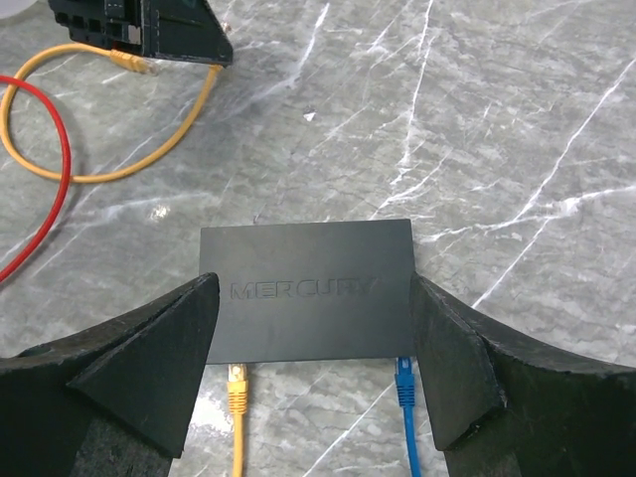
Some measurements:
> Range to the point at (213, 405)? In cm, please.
28.4
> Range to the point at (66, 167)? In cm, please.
32.0
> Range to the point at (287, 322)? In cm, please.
27.5
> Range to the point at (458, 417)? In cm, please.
9.1
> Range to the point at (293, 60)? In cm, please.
36.4
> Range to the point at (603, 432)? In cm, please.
4.8
